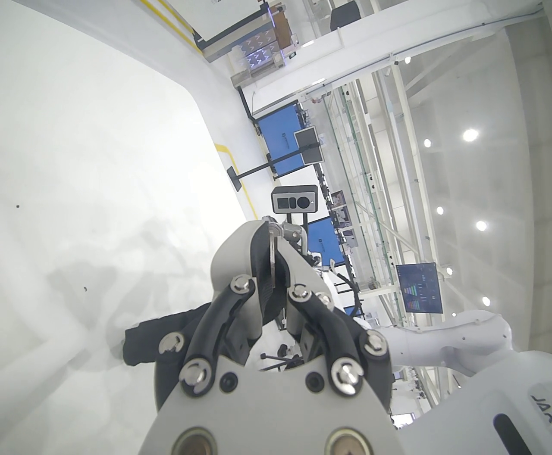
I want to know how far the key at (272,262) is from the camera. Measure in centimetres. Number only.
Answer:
12.7
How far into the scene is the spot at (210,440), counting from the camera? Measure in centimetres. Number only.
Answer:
4.6
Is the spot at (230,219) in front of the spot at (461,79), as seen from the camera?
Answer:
Yep
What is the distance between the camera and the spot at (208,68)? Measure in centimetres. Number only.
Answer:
299.3
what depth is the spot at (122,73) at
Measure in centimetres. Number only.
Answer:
33.6
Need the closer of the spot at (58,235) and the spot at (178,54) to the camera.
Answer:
spot at (58,235)
